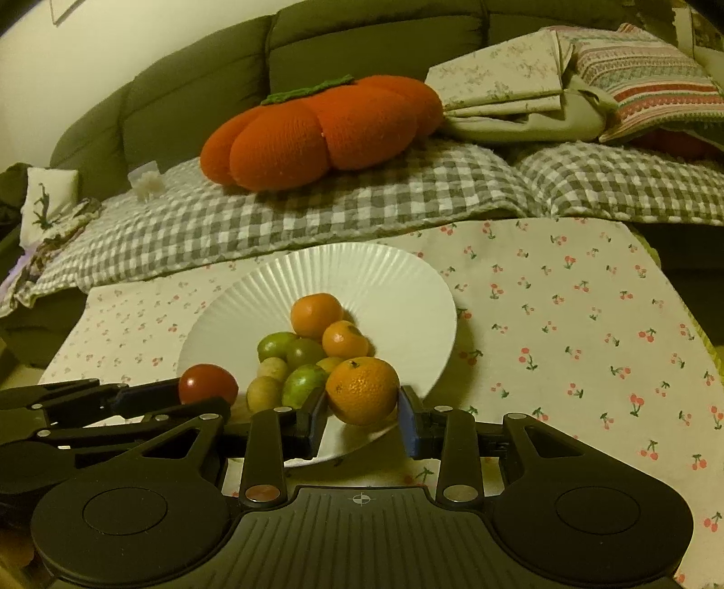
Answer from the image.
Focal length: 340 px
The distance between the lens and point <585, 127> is 14.4 in.
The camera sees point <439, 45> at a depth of 23.7 in.
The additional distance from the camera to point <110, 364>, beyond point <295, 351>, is 3.3 in.
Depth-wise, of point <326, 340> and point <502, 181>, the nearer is point <326, 340>.
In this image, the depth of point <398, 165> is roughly 15.8 in.
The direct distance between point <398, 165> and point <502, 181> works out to 5.2 in.
